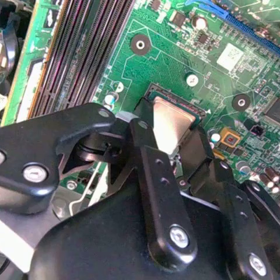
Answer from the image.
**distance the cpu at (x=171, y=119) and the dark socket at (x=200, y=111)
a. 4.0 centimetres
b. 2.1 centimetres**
b

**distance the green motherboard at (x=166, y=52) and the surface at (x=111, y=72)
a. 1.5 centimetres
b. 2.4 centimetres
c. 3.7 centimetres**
c

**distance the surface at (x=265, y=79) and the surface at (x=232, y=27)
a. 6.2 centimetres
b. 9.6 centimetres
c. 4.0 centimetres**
c

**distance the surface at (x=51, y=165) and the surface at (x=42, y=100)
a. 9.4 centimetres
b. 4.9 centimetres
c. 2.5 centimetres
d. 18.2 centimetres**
a

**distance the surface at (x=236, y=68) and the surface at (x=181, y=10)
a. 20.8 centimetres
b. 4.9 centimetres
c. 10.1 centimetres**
b

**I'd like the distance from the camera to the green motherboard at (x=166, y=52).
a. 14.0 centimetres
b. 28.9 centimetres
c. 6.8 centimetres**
a

